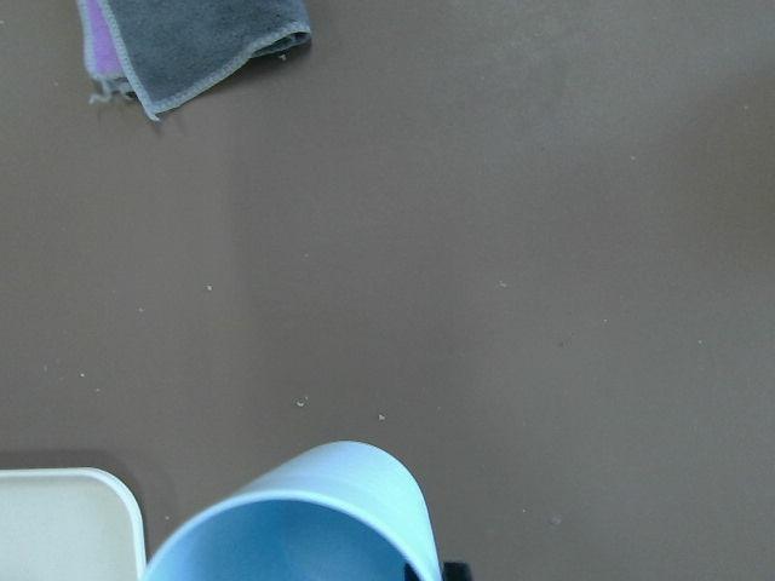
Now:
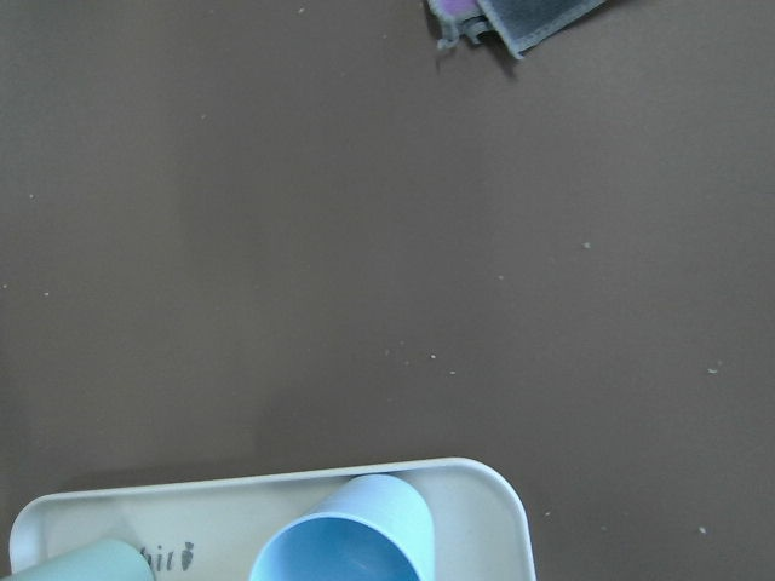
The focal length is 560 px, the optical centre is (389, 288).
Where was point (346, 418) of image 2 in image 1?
[10, 423]
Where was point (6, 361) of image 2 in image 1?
out of view
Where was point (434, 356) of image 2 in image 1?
[83, 374]
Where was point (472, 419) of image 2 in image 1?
[111, 431]
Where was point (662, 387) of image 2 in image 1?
[261, 415]
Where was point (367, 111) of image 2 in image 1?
[39, 151]
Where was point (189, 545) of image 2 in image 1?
out of view
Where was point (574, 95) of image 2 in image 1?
[208, 155]
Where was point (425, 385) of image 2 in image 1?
[75, 399]
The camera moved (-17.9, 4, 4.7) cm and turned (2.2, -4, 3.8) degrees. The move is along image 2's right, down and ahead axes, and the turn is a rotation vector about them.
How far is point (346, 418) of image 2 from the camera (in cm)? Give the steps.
In image 1: (10, 423)
Lens distortion: small
With the camera's turn undone = (10, 423) rotated by (-2.2, 4, -3.8) degrees = (71, 463)
Shift in x = 71 − 346 = -275 px
Pixels from centre = 71 − 389 = -318 px
Depth = (focal length × move right − pixels from centre × move ahead) / shift = (560 × (-17.9) − (-318) × 4.7) / (-275) = (-10024 − (-1494.6)) / (-275) = -8529.4 / (-275) = 31.0 cm
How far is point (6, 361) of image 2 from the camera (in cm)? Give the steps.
In image 1: out of view, so can't triangulate
Estimated depth ≈ 35.3 cm
